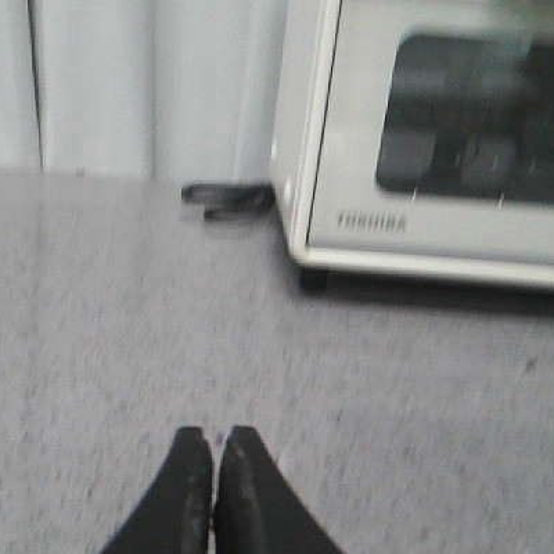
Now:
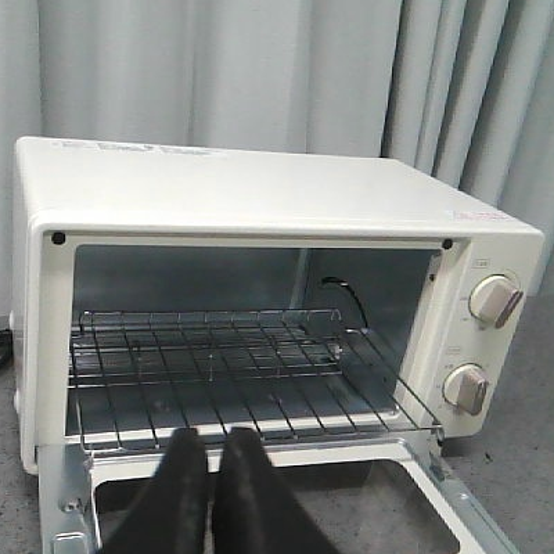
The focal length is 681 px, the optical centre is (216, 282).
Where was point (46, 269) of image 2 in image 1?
out of view
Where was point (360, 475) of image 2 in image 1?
out of view
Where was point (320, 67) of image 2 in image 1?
out of view
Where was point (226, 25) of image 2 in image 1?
out of view
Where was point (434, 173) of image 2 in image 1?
out of view
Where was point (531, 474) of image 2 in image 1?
out of view
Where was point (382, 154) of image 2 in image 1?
out of view
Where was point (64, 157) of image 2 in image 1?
out of view
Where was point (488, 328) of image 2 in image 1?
out of view
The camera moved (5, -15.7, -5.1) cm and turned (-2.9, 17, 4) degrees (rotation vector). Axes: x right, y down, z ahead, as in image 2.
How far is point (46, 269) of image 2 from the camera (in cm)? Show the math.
Match in image 1: out of view, so can't triangulate
Estimated depth: about 39.9 cm
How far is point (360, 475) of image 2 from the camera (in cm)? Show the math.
Match in image 1: out of view, so can't triangulate
Estimated depth: about 52.6 cm
